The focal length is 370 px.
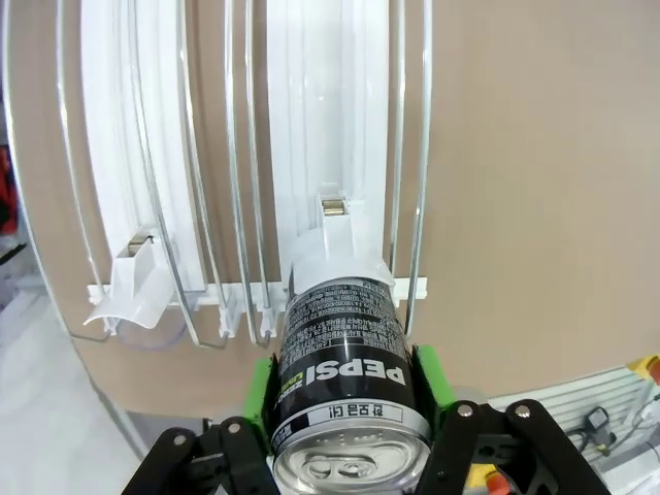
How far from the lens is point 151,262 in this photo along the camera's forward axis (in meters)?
0.202

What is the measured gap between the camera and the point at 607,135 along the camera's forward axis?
0.675 feet

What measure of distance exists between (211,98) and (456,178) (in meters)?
0.153

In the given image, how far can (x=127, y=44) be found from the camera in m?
0.163

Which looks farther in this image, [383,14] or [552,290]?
[552,290]

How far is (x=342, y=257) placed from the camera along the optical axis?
178mm

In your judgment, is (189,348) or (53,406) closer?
(189,348)

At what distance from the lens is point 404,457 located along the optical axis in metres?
0.109

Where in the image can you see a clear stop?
(339, 252)

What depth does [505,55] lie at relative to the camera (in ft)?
0.599

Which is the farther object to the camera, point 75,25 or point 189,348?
point 189,348

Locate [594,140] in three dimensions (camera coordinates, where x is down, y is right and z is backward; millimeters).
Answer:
(-89, 180, -208)

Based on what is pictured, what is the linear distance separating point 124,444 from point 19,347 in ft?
2.846

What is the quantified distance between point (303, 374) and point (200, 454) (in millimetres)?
43

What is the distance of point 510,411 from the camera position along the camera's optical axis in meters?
0.099

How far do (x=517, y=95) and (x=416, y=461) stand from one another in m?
0.207

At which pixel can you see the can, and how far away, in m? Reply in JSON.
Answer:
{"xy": [344, 392], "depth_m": 0.110}

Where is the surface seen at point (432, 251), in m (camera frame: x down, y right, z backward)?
(-0.011, 0.063, -0.242)

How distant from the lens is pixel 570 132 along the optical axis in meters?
0.205
